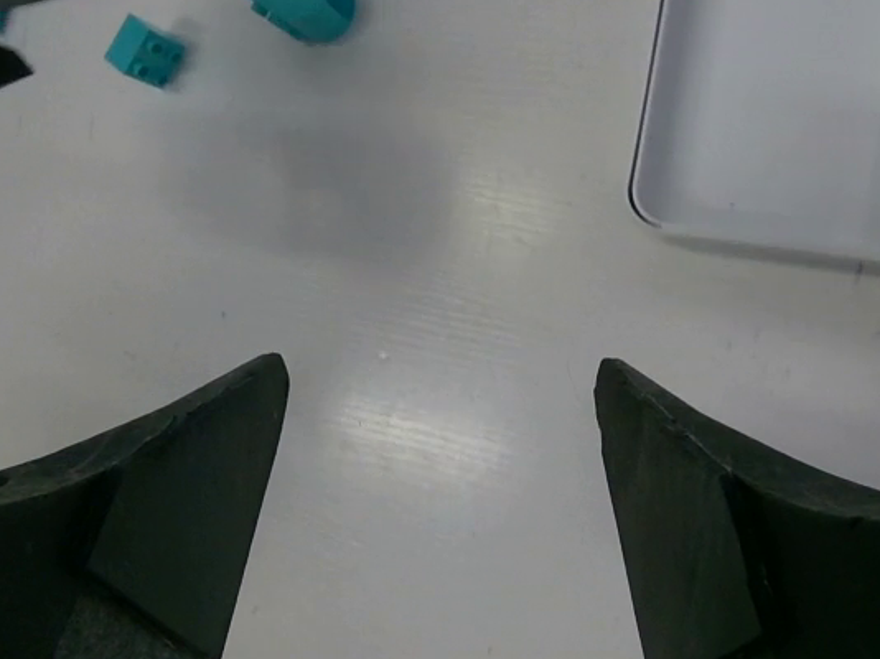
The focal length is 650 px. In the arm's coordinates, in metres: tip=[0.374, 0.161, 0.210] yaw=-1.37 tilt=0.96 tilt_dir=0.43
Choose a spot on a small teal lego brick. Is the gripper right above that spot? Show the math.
Small teal lego brick: at (145, 55)
Spot straight below the gripper: (573, 344)
Offset right in the image ≈ -0.245 m
Offset up in the image ≈ 0.170 m
Image right, in the arm's axes = (cos(yaw), sin(yaw)) = (cos(-1.37), sin(-1.37)) = (0.199, -0.980)
Image up, in the arm's axes = (-sin(yaw), cos(yaw)) = (0.980, 0.199)
Move = offset right × image right + offset up × image up = -0.245 × (0.199, -0.980) + 0.170 × (0.980, 0.199) = (0.118, 0.274) m
Goal = tip + move = (0.374, 0.161) + (0.118, 0.274) = (0.492, 0.435) m
Distance to move = √(0.118² + 0.274²) = 0.298 m
Lined up (within 0.02 m)? 0.298 ≥ 0.02, so no
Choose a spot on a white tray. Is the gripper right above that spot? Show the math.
White tray: at (783, 98)
Spot straight below the gripper: (573, 344)
Offset right in the image ≈ 0.101 m
Offset up in the image ≈ 0.116 m
Image right, in the arm's axes = (cos(yaw), sin(yaw)) = (cos(-1.37), sin(-1.37)) = (0.199, -0.980)
Image up, in the arm's axes = (-sin(yaw), cos(yaw)) = (0.980, 0.199)
Move = offset right × image right + offset up × image up = 0.101 × (0.199, -0.980) + 0.116 × (0.980, 0.199) = (0.134, -0.076) m
Goal = tip + move = (0.374, 0.161) + (0.134, -0.076) = (0.508, 0.085) m
Distance to move = √(0.134² + (-0.076)²) = 0.154 m
Lined up (within 0.02 m)? 0.154 ≥ 0.02, so no
